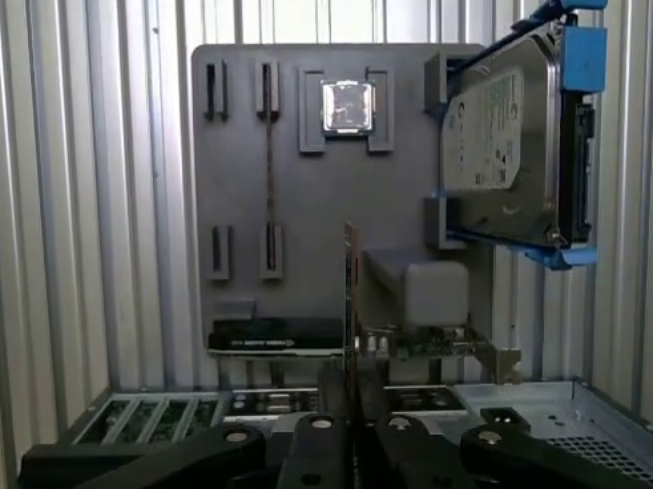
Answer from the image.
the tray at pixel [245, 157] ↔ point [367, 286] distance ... 0.12 m
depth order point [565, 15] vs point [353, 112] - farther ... point [353, 112]
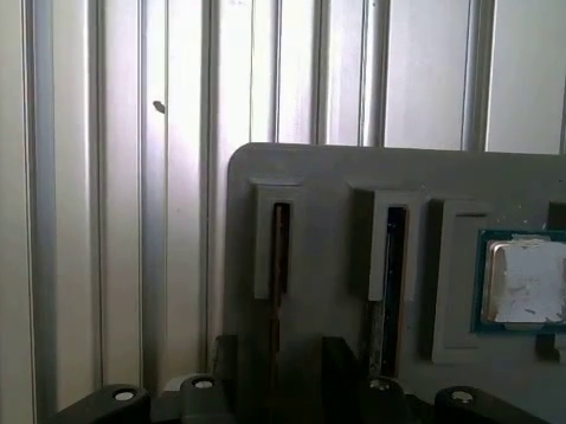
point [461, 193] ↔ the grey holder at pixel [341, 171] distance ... 0.04 m
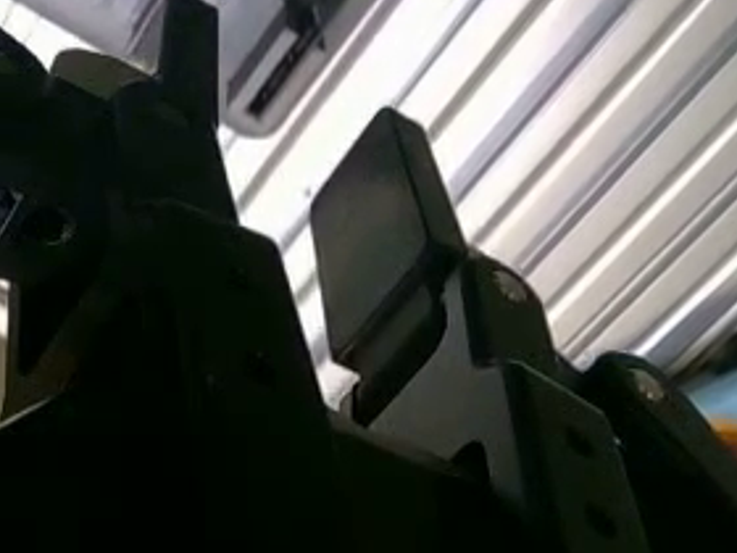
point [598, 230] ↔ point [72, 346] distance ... 0.30 m
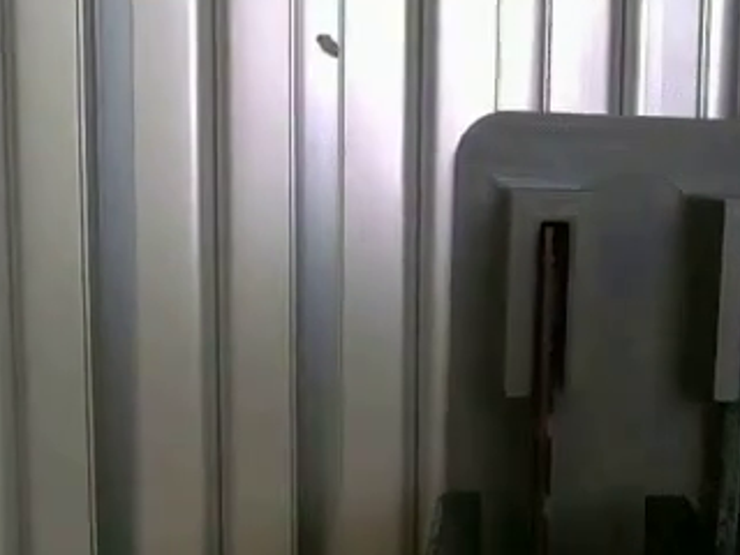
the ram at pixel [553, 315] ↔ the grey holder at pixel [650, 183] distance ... 0.04 m
